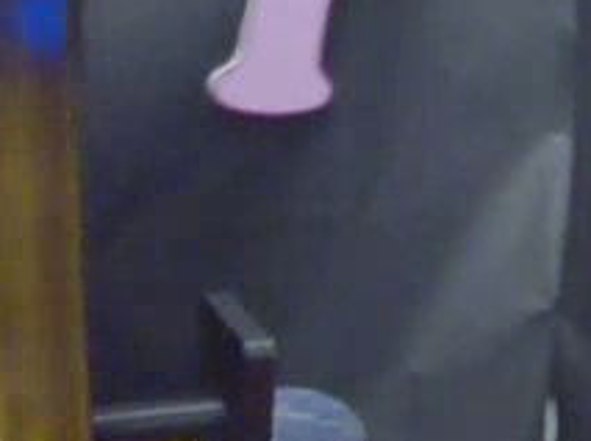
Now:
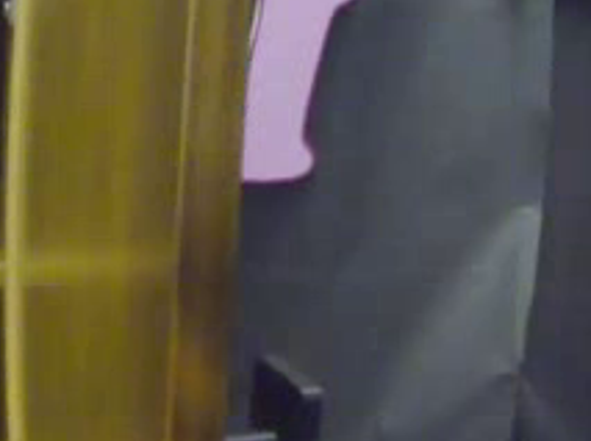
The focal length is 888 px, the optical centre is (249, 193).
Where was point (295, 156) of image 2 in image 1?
[312, 86]
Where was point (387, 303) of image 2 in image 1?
[412, 242]
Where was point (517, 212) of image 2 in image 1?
[546, 139]
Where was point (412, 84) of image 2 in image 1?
[431, 7]
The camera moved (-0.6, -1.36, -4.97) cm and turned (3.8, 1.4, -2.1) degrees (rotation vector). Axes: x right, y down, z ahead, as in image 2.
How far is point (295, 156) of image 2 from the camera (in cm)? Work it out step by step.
Match in image 1: (312, 86)
Lens distortion: too large to triangulate
Depth ≈ 115.8 cm
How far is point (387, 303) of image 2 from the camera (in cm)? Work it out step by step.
Match in image 1: (412, 242)
Lens distortion: too large to triangulate
Depth ≈ 121.1 cm
